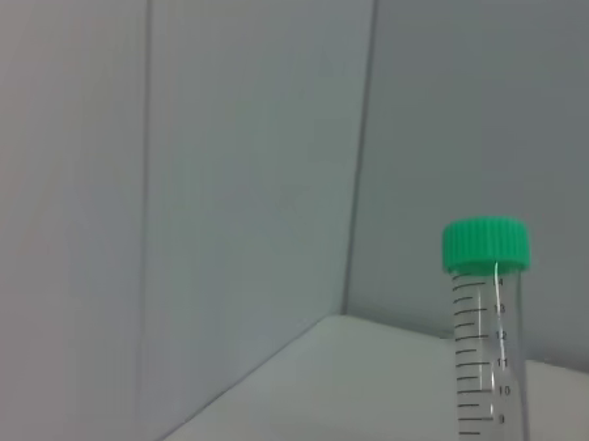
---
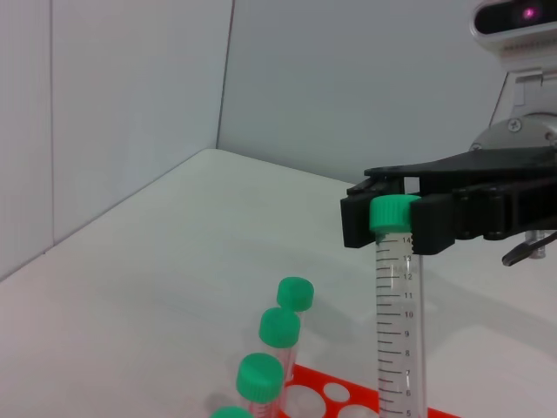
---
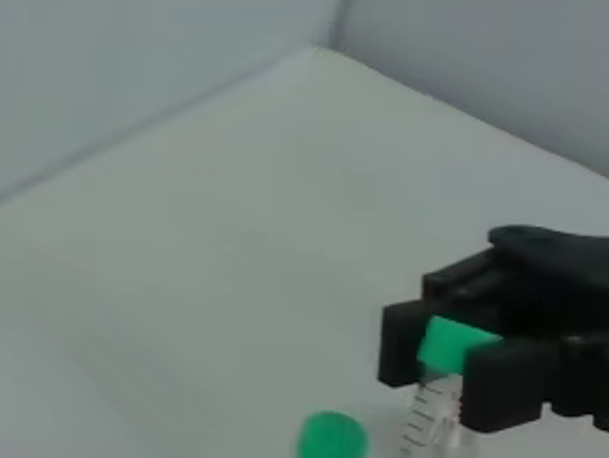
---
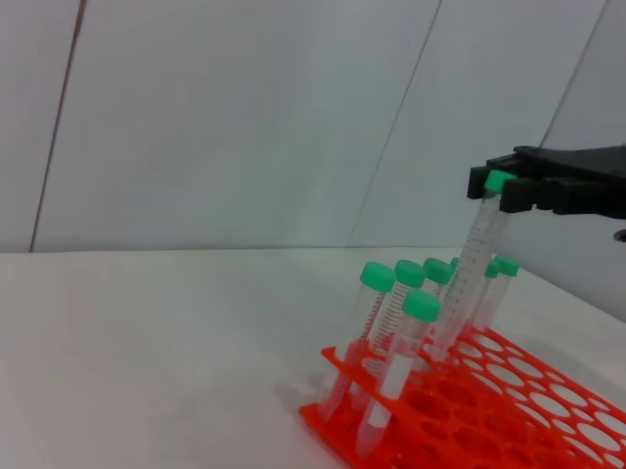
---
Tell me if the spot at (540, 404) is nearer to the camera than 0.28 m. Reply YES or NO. NO
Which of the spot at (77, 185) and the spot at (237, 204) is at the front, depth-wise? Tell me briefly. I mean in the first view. Looks like the spot at (77, 185).
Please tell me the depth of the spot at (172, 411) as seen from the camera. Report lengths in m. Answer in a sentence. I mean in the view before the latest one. It's roughly 0.607 m from the lens.
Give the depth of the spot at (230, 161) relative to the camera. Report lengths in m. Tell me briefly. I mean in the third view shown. Roughly 0.800 m from the viewpoint.
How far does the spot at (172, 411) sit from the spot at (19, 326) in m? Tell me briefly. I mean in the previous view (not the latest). Roughly 0.082 m in a straight line.
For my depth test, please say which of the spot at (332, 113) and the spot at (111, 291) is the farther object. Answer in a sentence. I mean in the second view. That would be the spot at (332, 113).
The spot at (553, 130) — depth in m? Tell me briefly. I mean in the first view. Approximately 0.800 m.
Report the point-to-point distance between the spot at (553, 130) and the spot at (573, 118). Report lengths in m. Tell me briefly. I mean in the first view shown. Somewhere around 0.022 m.
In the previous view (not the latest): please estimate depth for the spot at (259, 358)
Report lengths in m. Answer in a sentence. It's about 0.656 m away.
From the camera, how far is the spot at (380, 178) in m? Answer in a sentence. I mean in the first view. The depth is 0.889 m.
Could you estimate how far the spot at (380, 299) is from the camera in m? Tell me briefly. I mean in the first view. Approximately 0.920 m.
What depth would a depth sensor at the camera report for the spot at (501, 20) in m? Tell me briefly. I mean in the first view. Roughly 0.800 m.
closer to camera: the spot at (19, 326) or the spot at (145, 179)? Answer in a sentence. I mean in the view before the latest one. The spot at (19, 326) is the nearer one.
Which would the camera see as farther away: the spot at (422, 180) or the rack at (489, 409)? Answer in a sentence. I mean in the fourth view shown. The spot at (422, 180) sits farther back.
